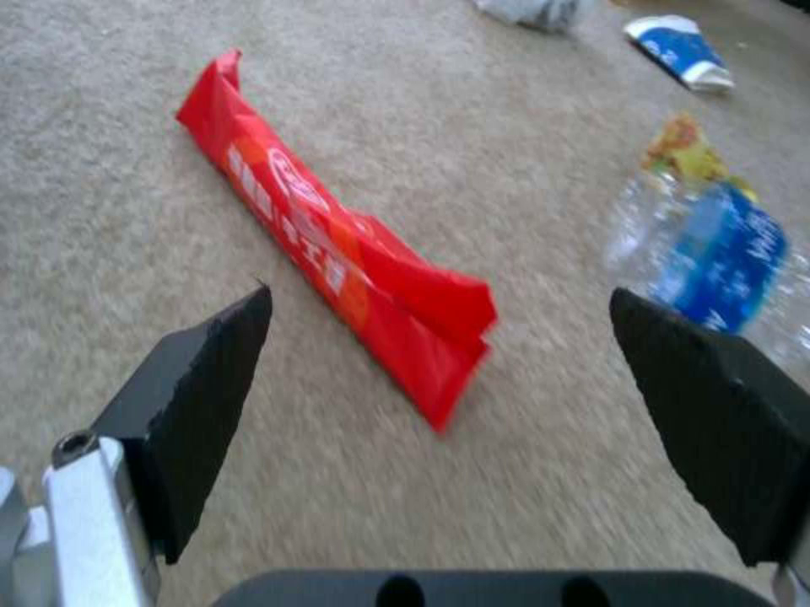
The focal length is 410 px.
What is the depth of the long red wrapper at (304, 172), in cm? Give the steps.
True span ≈ 21.0 cm
Edge pixels: (210, 62), (473, 372)
Apparent span = √((473 − 210)² + (372 − 62)²) = 407 px
Distance from the camera = focal length × true span / apparent span = 410 × 21.0 / 407 = 21.2 cm
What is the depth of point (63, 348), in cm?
17.9
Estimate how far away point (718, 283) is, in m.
0.231
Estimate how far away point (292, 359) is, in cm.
19.7
